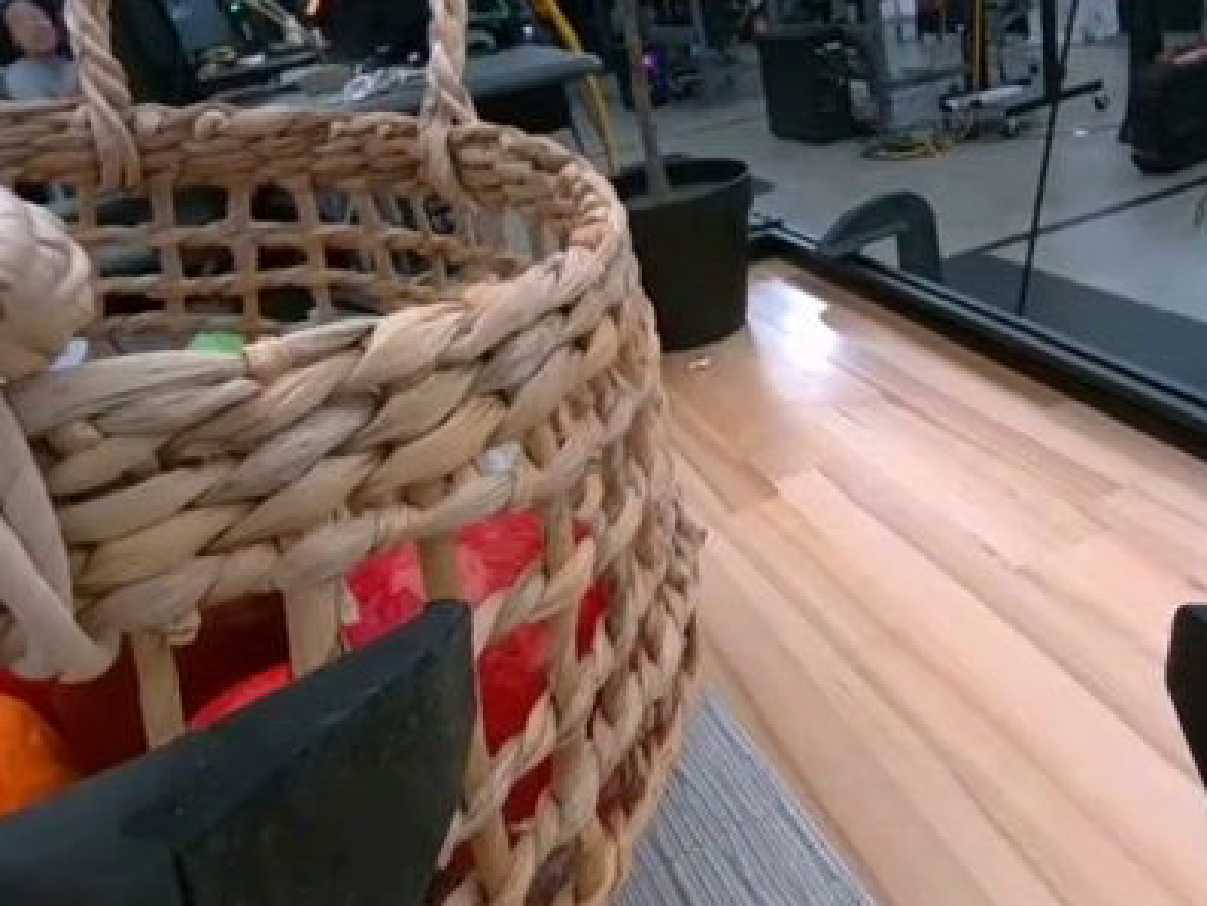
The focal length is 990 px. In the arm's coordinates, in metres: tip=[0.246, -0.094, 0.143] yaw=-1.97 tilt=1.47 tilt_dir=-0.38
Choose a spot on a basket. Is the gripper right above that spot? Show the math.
Basket: at (34, 506)
Where the gripper would land: below the picture
Gap right in the picture: about -0.086 m
Gap up in the picture: about 0.005 m
Picture right, in the arm's axes = (cos(yaw), sin(yaw)) = (cos(-1.97), sin(-1.97)) = (-0.389, -0.921)
Picture up, in the arm's axes = (-sin(yaw), cos(yaw)) = (0.921, -0.389)
Move = gap right * picture right + gap up * picture up = -0.086 * (-0.389, -0.921) + 0.005 * (0.921, -0.389) = (0.038, 0.077) m
Goal = tip + move = (0.246, -0.094) + (0.038, 0.077) = (0.284, -0.017) m
Length of the move = sqrt(0.038^2 + 0.077^2) = 0.086 m
Lined up (within 0.02 m)? 0.086 >= 0.02, so no
